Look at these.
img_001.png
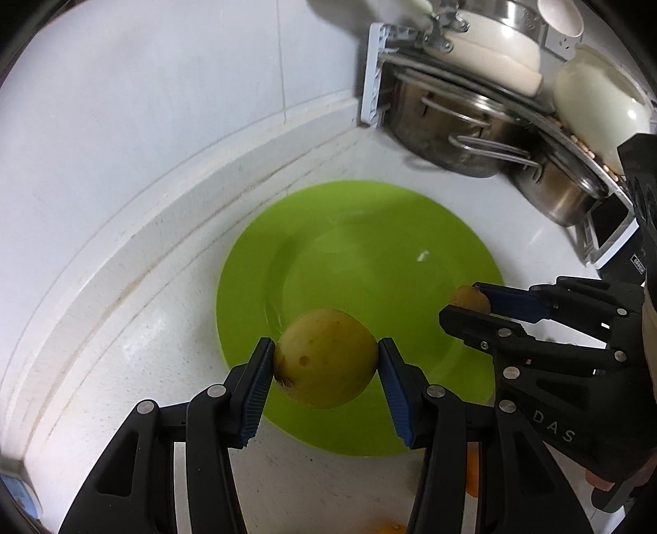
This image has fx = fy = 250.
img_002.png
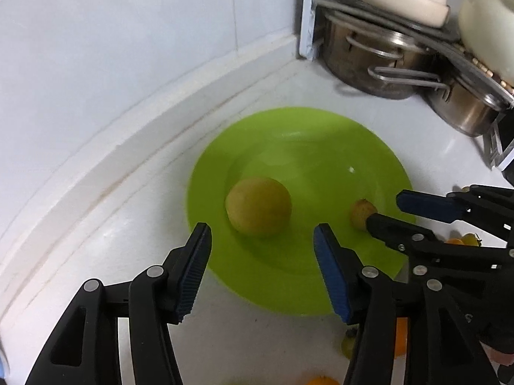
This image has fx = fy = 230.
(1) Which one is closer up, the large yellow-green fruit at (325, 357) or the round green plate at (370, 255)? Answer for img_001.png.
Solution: The large yellow-green fruit.
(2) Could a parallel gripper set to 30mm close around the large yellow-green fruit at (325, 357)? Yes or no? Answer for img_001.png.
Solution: No.
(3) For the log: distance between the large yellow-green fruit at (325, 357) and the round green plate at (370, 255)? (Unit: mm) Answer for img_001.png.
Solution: 123mm.
